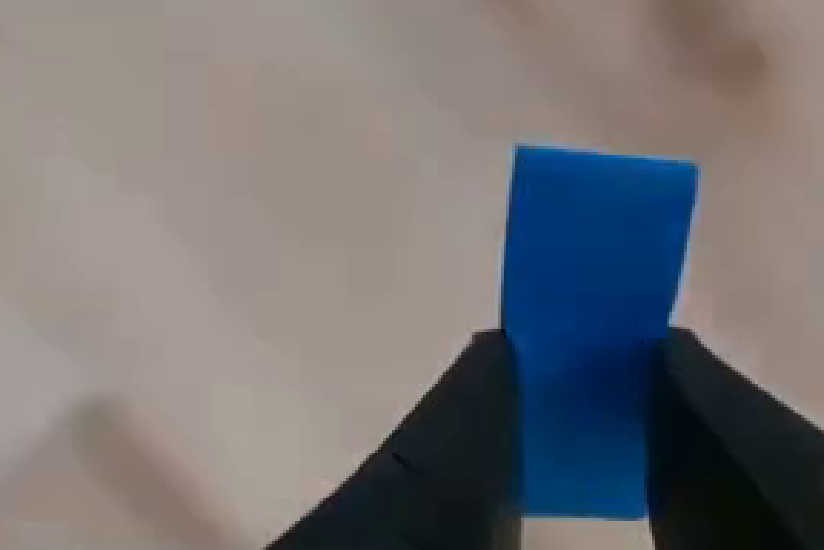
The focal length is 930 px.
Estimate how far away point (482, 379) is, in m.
0.089
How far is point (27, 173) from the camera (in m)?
0.194
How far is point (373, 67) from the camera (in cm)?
19.2
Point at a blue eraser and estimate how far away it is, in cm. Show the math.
Position in the image: (602, 207)
Edges: (505, 327), (659, 343)
Span in the image = sqrt((659 - 505)**2 + (343 - 327)**2) = 155 px
Physical span ~ 1.7 cm
Depth = focal length * physical span / span in the image = 930 * 1.7 / 155 = 10.2 cm
